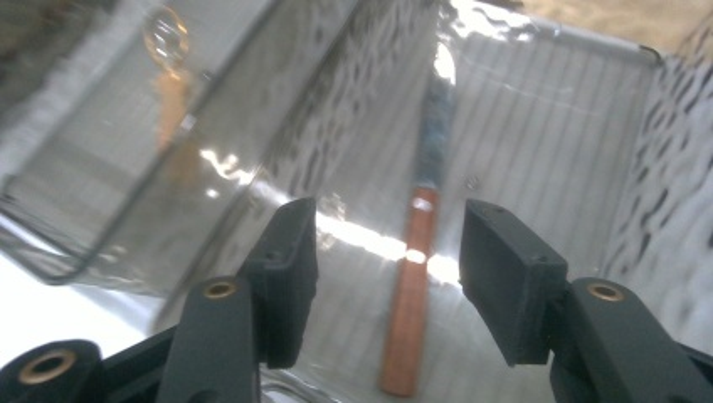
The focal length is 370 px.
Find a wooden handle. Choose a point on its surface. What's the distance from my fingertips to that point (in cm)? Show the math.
Where the fingertips would meet: at (384, 222), depth ≈ 11.2 cm
Wooden handle: at (399, 366), depth ≈ 16.8 cm
Forward = object depth - fingertip depth = 16.8 - 11.2 = 5.6 cm
Right of the fingertips ≈ 1.1 cm
Down from the fingertips ≈ 7.0 cm
Total distance = sqrt(forward^2 + right^2 + down^2) = sqrt(5.6^2 + 1.1^2 + 7.0^2) = 9.0 cm
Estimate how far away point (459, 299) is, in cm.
18.3
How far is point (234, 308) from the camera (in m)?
0.063
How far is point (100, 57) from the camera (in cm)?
24.9
